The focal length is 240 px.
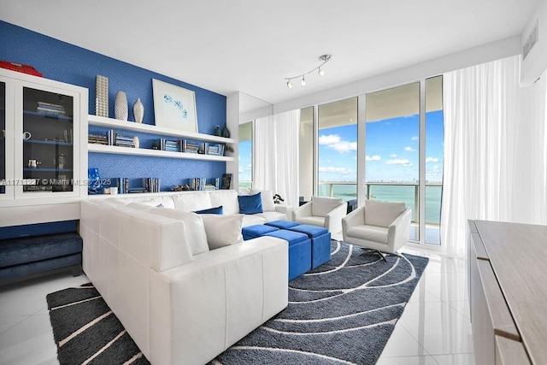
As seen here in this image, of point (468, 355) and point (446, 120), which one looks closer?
point (468, 355)

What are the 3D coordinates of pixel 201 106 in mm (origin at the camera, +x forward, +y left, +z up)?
(4785, 1430, 1507)

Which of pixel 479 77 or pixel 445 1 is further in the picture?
pixel 479 77

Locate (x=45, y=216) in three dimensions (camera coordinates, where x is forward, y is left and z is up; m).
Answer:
(2.69, 2.53, -0.38)

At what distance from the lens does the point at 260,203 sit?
449 centimetres

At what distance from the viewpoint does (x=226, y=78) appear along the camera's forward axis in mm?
4277

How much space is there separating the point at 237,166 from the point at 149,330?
380 cm

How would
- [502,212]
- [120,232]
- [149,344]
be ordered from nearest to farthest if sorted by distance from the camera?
[149,344], [120,232], [502,212]

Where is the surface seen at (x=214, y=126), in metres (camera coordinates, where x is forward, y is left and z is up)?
(5.04, 1.22, 1.16)

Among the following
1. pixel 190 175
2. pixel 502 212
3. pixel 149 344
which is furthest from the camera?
pixel 190 175

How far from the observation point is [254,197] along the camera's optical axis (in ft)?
14.7

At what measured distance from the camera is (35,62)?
2951mm

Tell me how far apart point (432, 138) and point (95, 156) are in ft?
16.7

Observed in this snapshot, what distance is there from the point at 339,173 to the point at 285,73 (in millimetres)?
2332

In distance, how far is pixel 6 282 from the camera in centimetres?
240

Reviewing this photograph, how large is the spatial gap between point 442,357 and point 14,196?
13.2 ft

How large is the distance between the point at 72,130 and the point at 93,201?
0.95 metres

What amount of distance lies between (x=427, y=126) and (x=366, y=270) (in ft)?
8.18

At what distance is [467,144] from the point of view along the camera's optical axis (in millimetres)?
3309

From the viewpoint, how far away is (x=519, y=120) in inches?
115

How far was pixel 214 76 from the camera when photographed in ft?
13.8

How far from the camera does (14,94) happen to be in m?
2.51

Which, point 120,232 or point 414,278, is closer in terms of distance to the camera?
point 120,232
